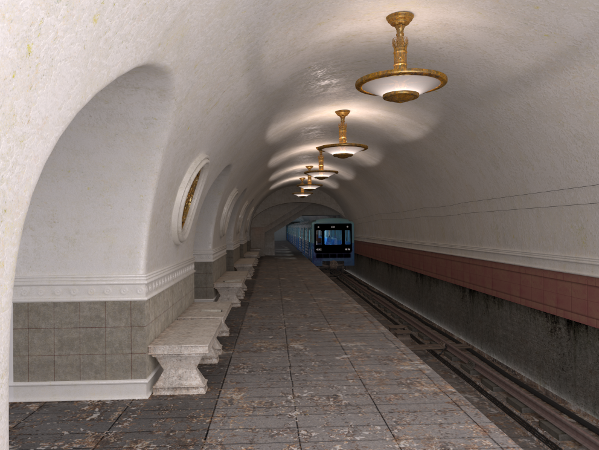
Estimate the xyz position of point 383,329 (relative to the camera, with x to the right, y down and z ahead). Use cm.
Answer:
(136, 170, 871)

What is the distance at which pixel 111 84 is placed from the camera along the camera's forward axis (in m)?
4.22

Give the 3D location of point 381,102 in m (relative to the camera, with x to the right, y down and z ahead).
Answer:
(1.52, -2.25, 9.88)

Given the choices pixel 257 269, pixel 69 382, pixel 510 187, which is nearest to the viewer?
pixel 69 382

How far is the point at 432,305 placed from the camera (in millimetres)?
14856

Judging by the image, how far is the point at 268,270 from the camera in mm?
21187

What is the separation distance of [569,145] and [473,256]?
480 cm

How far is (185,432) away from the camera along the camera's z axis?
174 inches

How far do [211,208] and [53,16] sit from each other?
8.99 metres

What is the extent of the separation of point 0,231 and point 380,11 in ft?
15.3

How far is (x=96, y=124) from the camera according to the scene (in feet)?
15.5

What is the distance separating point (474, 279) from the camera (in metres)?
11.5

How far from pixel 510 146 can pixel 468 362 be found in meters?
4.17

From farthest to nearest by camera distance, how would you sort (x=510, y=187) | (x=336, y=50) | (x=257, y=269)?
(x=257, y=269), (x=510, y=187), (x=336, y=50)

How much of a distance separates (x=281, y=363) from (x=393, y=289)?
44.5 ft

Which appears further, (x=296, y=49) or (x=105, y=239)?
(x=296, y=49)

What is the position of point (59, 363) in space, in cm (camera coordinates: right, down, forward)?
(-237, 136, 527)

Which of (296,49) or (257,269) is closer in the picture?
(296,49)

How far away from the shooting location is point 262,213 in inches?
1212

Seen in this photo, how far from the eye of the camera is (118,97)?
4.43 metres

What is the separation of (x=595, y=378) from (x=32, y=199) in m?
7.40

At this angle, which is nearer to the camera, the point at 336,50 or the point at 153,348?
the point at 153,348

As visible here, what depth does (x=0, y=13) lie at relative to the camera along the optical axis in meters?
1.94
